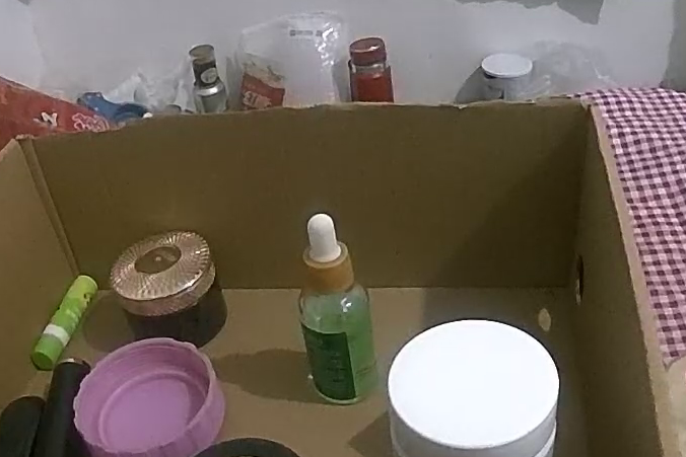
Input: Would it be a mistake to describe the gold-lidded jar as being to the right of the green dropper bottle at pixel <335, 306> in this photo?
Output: Yes
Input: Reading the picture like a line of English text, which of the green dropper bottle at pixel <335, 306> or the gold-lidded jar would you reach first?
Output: The gold-lidded jar
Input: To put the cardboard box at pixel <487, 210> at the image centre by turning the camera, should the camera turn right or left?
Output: Right
